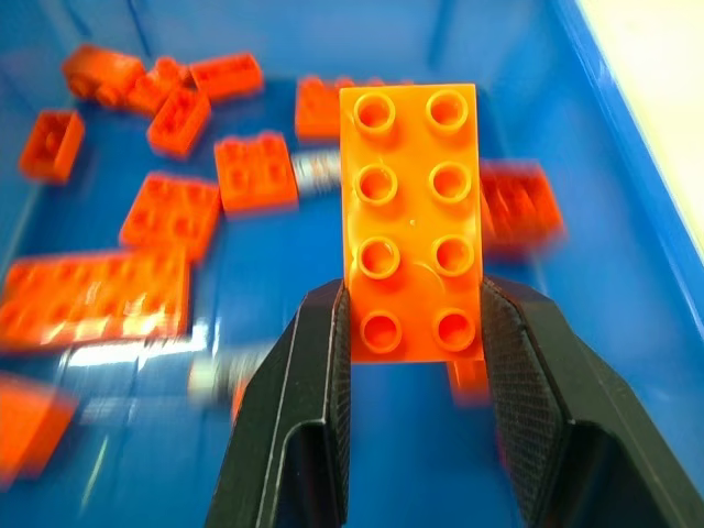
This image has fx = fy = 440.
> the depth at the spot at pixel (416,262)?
3.7 in
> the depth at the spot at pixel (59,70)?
8.1 in
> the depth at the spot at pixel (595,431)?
2.2 in
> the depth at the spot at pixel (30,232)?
6.8 in
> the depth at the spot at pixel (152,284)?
6.3 in
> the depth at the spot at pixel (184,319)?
6.3 in
